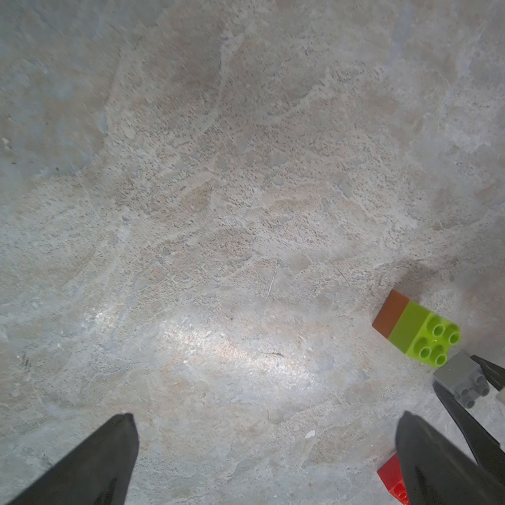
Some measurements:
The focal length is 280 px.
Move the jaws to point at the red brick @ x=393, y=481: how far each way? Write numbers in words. Right five inches, down eight inches.
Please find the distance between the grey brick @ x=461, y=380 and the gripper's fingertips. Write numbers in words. Eight inches.
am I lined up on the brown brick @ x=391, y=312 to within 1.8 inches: No.
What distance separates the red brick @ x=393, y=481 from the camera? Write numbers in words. Ten inches.
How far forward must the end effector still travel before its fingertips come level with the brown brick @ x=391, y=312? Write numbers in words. Four inches.
